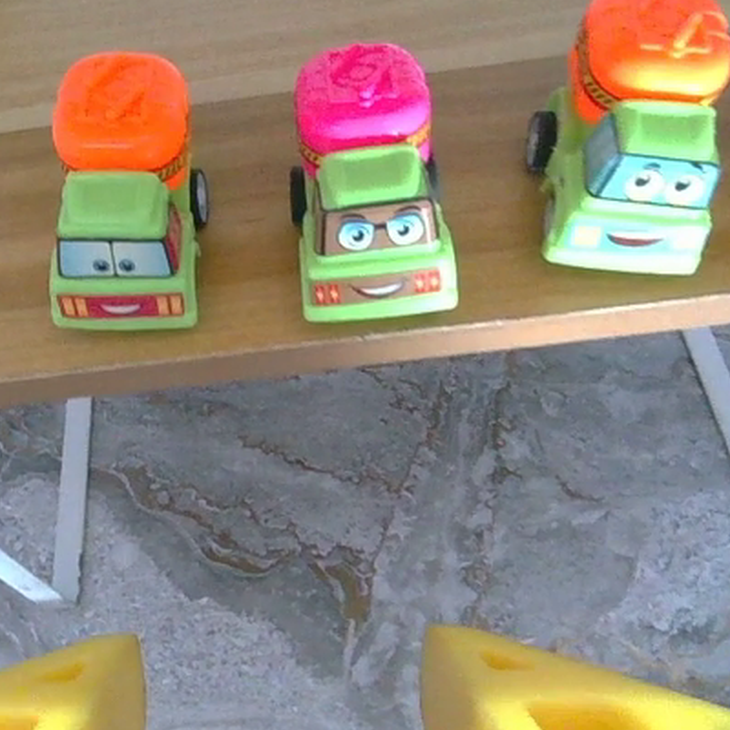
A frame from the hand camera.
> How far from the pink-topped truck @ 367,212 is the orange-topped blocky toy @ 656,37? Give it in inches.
About 2.4 inches
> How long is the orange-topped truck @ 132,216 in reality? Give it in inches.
About 2.1 inches
